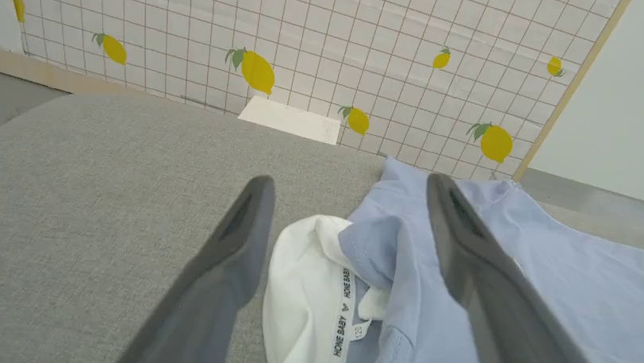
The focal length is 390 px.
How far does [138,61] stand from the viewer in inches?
36.09

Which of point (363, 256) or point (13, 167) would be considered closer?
point (363, 256)

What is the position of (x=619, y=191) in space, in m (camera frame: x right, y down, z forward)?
(0.931, 0.030, 1.160)

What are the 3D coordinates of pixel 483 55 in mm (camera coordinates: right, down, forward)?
(348, -272, 802)

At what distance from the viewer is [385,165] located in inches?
15.25

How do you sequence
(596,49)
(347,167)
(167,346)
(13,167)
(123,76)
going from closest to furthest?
1. (167,346)
2. (13,167)
3. (347,167)
4. (596,49)
5. (123,76)

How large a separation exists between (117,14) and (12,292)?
2.716 ft

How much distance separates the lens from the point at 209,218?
11.24 inches

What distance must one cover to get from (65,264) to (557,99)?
3.090 ft

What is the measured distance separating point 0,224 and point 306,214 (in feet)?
0.667

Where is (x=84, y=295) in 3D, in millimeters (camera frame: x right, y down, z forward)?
(-133, 64, 221)

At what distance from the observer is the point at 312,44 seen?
2.738 feet

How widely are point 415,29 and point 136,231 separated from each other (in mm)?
710

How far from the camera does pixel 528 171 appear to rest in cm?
115.6

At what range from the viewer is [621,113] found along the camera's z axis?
1016mm

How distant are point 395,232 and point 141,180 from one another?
198mm

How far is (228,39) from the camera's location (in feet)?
2.801

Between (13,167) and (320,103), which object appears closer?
(13,167)

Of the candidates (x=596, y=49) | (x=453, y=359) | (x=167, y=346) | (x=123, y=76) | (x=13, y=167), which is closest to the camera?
(x=167, y=346)

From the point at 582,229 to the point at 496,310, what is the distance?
0.432 m

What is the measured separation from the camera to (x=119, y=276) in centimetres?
23.4

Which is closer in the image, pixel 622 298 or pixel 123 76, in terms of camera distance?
pixel 622 298

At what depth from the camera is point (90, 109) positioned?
389 mm
